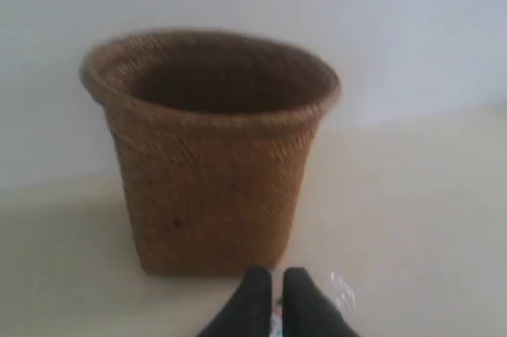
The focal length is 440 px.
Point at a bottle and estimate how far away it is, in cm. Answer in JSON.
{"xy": [340, 291], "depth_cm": 51.1}
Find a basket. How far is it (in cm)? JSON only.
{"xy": [210, 154], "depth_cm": 37.6}
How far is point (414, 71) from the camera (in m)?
0.794
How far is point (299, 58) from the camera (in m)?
0.487
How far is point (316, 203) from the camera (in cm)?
63.0
